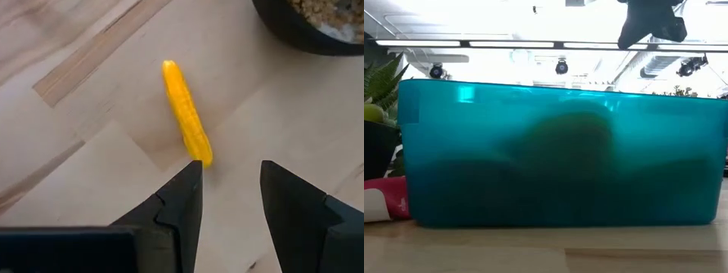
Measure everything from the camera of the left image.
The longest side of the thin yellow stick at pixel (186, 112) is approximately 6.8 cm.
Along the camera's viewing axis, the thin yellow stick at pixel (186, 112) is 15.4 cm out.
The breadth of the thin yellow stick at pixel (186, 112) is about 1.4 cm.
